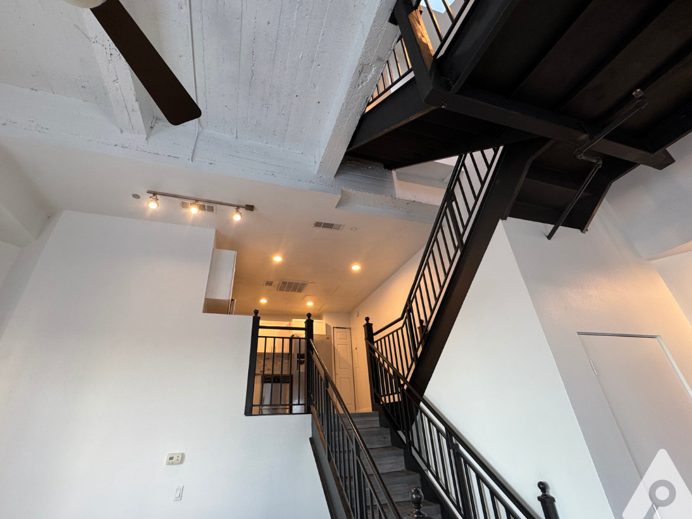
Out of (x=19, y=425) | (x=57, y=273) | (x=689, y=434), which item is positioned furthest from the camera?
(x=57, y=273)

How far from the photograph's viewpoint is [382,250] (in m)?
5.60

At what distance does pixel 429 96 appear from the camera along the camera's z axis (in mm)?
1942

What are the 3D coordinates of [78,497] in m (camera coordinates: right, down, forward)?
(-2.48, 2.21, 3.08)

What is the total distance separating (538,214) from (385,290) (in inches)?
153

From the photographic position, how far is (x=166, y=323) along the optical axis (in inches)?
158

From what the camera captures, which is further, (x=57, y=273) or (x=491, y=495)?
(x=57, y=273)

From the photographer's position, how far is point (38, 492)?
301 centimetres

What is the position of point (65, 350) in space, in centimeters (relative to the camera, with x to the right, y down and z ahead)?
(-302, 98, 353)

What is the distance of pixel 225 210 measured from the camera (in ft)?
14.1

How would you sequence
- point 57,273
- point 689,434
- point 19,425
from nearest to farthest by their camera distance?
point 689,434
point 19,425
point 57,273

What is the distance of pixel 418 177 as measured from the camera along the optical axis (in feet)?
15.8

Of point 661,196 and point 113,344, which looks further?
point 113,344

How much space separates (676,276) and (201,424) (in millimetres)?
4991

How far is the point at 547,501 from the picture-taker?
7.35 ft

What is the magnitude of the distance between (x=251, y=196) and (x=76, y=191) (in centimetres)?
202

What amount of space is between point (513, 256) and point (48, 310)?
15.7ft

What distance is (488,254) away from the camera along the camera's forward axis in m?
3.07

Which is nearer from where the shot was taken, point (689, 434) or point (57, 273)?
point (689, 434)

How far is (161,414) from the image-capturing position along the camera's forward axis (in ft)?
11.8

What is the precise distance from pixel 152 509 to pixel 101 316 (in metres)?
2.09

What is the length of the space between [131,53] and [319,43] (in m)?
1.70

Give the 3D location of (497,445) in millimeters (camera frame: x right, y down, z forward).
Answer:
(1202, 1475, 2739)
